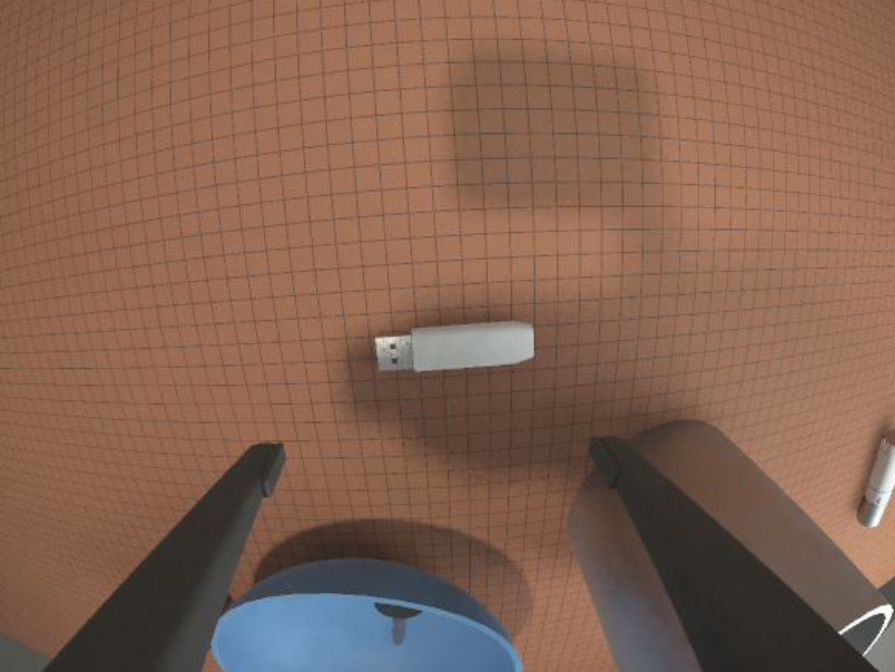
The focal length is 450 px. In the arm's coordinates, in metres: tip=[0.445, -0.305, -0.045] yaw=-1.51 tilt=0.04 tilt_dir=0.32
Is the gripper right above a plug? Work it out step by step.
Plug: pixel (455, 346)
Where the gripper would land: (433, 361)
Error right in the image ≈ 0.007 m
Error up in the image ≈ 0.006 m
Image right, in the arm's axes = (cos(yaw), sin(yaw)) = (cos(-1.51), sin(-1.51)) = (0.061, -0.998)
Image up, in the arm's axes = (-sin(yaw), cos(yaw)) = (0.998, 0.061)
Move = error right · image right + error up · image up = 0.007 · (0.061, -0.998) + 0.006 · (0.998, 0.061) = (0.006, -0.007) m
Target = tip + move = (0.445, -0.305) + (0.006, -0.007) = (0.451, -0.312) m
Length of the move = √(0.006² + (-0.007)²) = 0.009 m
Lined up (within 0.02 m)? 0.009 < 0.02, so yes
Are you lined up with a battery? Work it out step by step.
Battery: pixel (883, 478)
Where the gripper would land: (433, 361)
Error right in the image ≈ 0.295 m
Error up in the image ≈ -0.094 m
Image right, in the arm's axes = (cos(yaw), sin(yaw)) = (cos(-1.51), sin(-1.51)) = (0.061, -0.998)
Image up, in the arm's axes = (-sin(yaw), cos(yaw)) = (0.998, 0.061)
Move = error right · image right + error up · image up = 0.295 · (0.061, -0.998) + (-0.094) · (0.998, 0.061) = (-0.076, -0.300) m
Target = tip + move = (0.445, -0.305) + (-0.076, -0.300) = (0.369, -0.605) m
Length of the move = √((-0.076)² + (-0.300)²) = 0.309 m
Lined up (within 0.02 m)? 0.309 ≥ 0.02, so no
